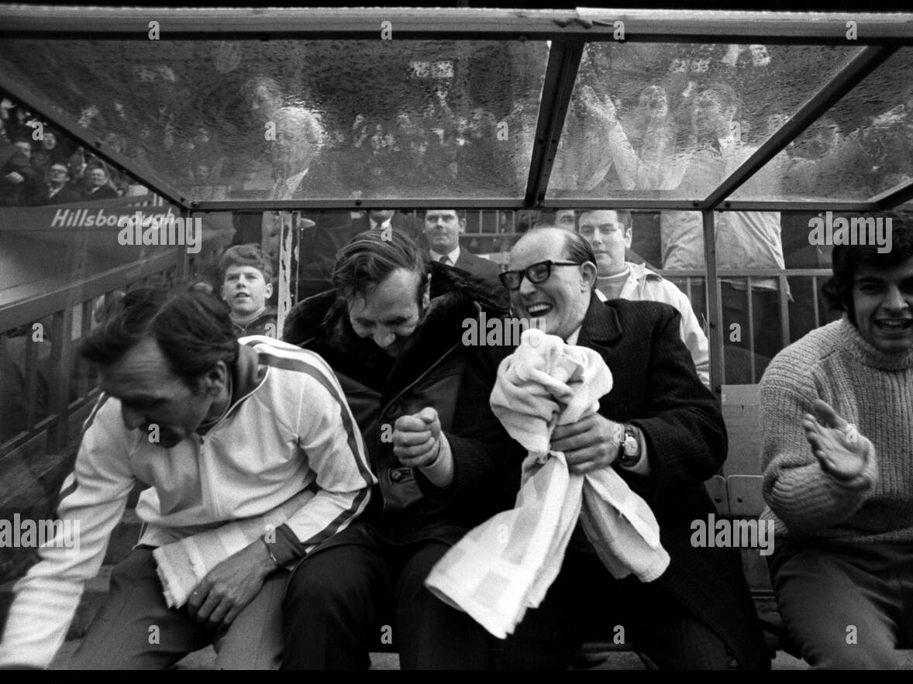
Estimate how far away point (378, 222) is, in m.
2.848
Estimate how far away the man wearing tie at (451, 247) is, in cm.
298.0
